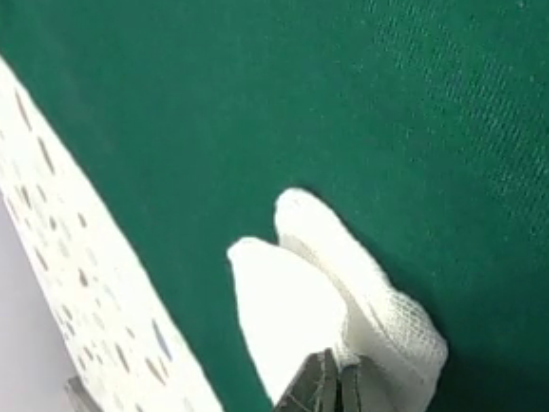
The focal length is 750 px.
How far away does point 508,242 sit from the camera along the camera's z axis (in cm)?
10.2

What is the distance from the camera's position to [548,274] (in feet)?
0.32

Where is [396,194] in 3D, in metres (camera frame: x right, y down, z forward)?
(0.020, -0.002, 0.121)

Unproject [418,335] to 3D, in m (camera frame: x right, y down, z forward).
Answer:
(0.025, 0.022, 0.125)

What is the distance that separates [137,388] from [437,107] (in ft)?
1.11

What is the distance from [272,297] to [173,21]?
6.3cm

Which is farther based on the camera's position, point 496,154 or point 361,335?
point 361,335

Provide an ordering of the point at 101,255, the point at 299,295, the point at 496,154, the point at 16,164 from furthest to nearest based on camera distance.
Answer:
the point at 16,164, the point at 101,255, the point at 299,295, the point at 496,154

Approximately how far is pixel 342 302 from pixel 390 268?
0.039ft

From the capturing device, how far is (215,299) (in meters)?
0.22

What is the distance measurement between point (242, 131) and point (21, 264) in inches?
19.27

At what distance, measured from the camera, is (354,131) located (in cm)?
12.5

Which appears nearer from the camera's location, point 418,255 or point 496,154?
point 496,154

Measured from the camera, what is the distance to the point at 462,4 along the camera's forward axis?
3.67 inches

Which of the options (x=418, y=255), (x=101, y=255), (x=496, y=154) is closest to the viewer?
(x=496, y=154)

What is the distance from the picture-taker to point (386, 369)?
0.440 ft

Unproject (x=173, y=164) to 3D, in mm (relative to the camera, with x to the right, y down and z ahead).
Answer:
(-26, -11, 205)

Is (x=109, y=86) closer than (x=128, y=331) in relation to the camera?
Yes

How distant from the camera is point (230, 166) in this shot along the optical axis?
17.2 centimetres

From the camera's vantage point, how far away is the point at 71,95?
10.12 inches

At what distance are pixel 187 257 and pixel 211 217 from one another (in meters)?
0.03

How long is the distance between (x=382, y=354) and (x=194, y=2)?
0.08m

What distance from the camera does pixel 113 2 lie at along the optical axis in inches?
7.60
